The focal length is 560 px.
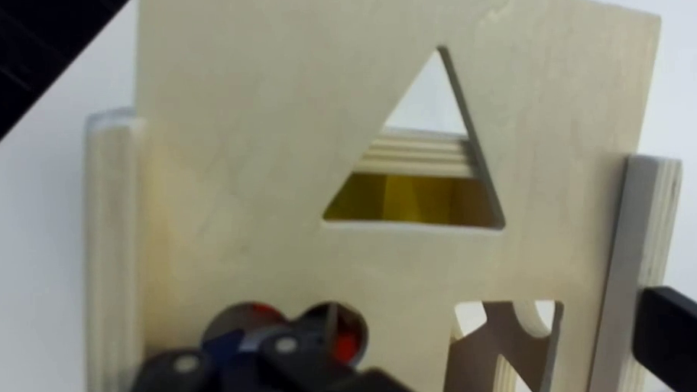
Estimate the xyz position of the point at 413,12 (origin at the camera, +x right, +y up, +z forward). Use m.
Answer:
(0.015, 0.042, 0.130)

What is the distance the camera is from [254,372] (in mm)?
114

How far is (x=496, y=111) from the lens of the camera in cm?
13.9

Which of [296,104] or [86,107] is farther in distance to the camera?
[86,107]

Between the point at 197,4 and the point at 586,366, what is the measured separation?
0.455 feet

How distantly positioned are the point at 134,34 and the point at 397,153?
5.48 inches

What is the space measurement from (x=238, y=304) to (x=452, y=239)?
55 millimetres

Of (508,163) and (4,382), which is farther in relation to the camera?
(4,382)

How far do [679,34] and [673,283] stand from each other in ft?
0.49

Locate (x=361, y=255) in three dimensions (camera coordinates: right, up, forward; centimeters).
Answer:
(0.3, -1.5, 13.5)

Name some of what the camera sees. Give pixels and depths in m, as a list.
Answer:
- wooden lid [244, 148]: 0.125 m

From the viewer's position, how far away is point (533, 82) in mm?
140

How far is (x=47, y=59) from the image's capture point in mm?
864

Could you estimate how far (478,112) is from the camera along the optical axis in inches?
5.42

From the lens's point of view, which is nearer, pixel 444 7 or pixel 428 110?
pixel 444 7

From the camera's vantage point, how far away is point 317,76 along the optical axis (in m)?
0.13

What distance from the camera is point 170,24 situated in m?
0.12

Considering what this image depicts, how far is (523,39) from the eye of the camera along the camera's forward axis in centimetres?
13.7
